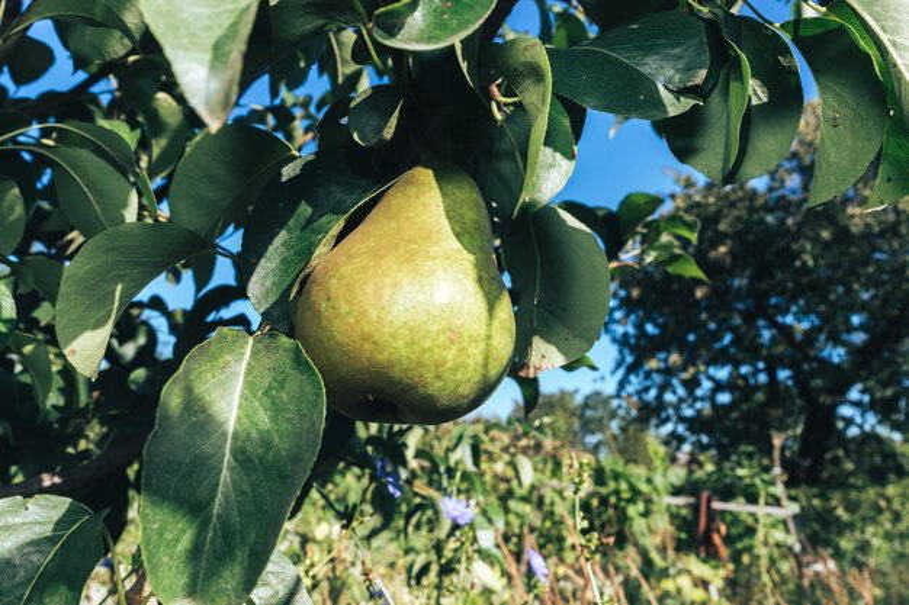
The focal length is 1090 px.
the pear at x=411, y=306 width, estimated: 7.5 centimetres
